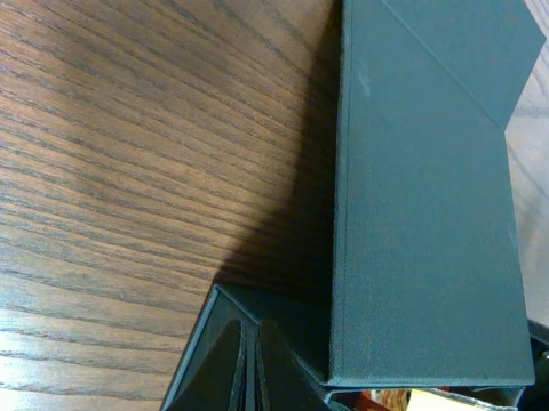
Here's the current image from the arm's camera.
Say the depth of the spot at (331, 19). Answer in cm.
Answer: 18.3 centimetres.
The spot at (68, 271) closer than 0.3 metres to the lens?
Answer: Yes.
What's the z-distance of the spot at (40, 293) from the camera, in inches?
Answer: 5.4 inches.
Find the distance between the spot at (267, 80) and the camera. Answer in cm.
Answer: 17.1 centimetres.
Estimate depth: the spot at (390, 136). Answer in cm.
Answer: 17.3 centimetres.
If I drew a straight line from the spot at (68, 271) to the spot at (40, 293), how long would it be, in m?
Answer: 0.013 metres.
